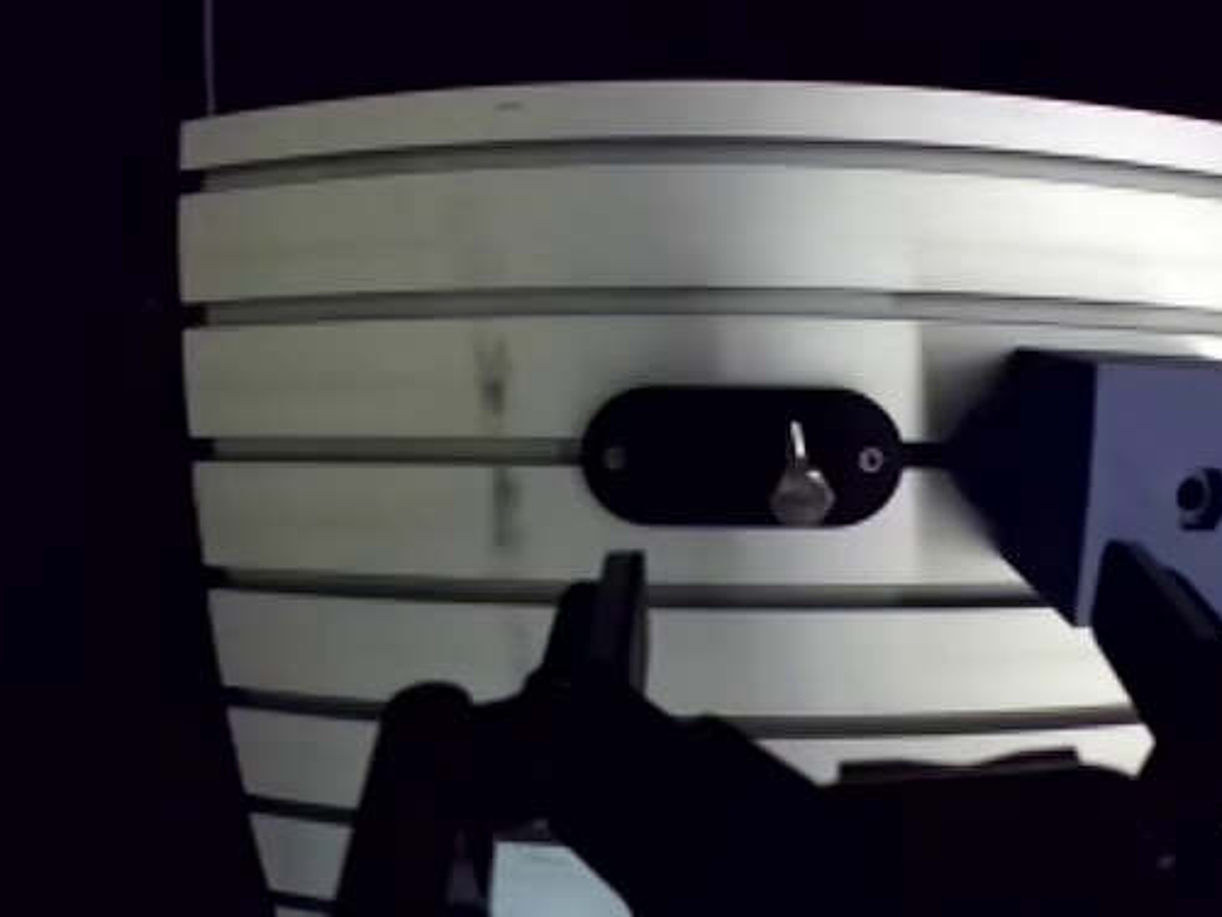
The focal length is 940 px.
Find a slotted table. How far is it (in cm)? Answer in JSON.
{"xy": [657, 242], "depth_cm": 29.8}
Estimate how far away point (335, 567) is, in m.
0.319
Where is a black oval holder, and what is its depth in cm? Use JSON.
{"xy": [740, 457], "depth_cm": 29.6}
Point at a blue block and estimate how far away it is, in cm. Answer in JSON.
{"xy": [1157, 476], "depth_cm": 23.9}
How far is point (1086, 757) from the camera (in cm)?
33.0
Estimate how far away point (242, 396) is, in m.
0.309
